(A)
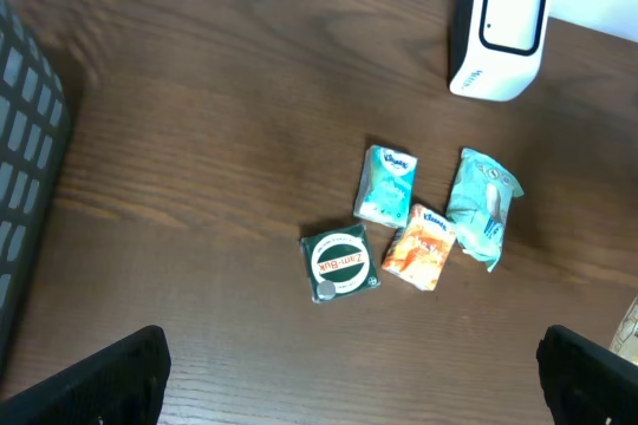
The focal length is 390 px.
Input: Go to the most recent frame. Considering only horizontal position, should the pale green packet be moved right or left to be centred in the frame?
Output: left
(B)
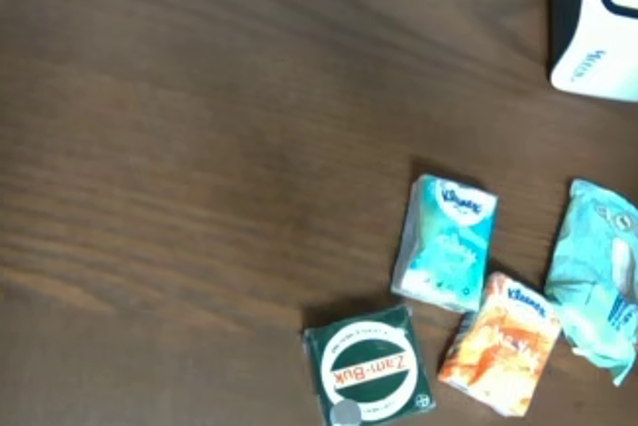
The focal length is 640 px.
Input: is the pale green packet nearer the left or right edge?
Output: right
